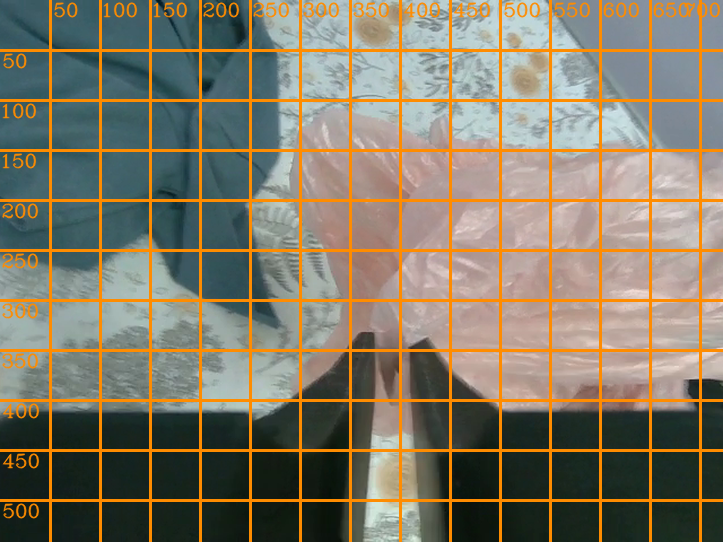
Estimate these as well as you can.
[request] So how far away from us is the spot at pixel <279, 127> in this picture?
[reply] Approximately 0.436 metres.
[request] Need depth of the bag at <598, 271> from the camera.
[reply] Estimated at 0.169 metres.
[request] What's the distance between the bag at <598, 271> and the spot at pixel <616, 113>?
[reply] ~0.494 metres
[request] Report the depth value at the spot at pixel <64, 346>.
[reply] Maybe 0.356 metres.
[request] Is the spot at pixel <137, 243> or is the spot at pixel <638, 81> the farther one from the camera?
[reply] I'd go with the spot at pixel <638, 81>.
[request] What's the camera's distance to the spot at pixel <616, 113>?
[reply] Roughly 0.566 metres from the viewpoint.
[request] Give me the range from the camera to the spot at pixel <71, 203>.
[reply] That's 0.328 metres.
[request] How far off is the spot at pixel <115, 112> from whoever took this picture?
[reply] 0.359 metres, roughly.
